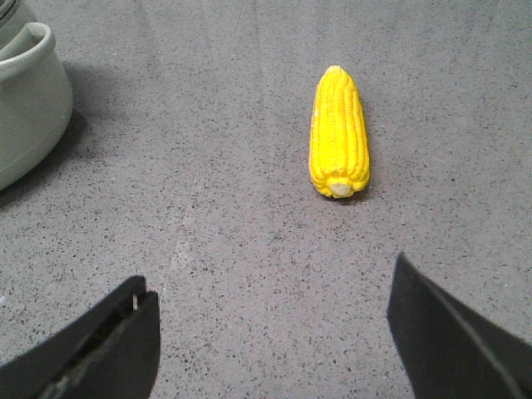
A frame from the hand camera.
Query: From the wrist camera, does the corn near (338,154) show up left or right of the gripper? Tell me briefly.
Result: Relative to the end effector, the corn near (338,154) falls on the right.
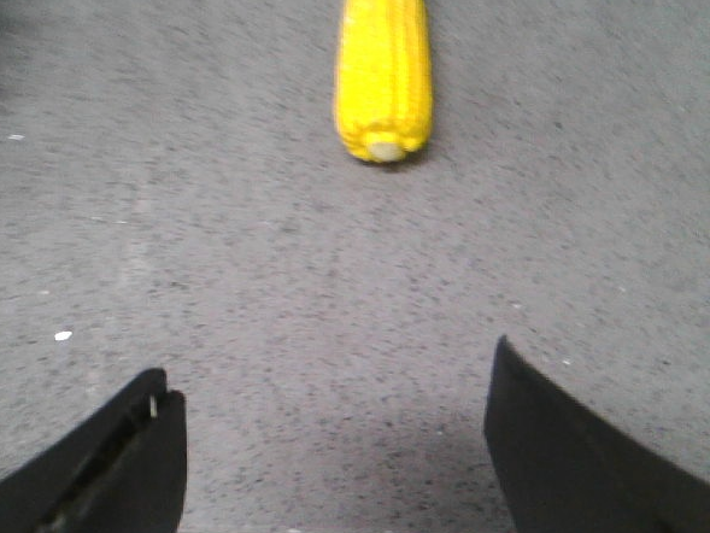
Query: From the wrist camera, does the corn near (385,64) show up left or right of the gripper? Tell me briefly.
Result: Relative to the end effector, the corn near (385,64) falls on the right.
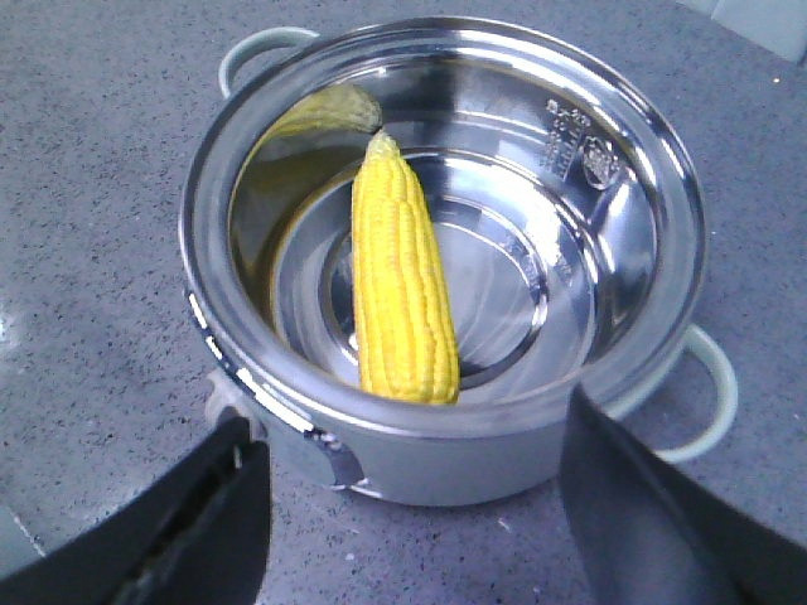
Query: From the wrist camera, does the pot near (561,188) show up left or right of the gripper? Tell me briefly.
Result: Relative to the end effector, the pot near (561,188) falls on the right.
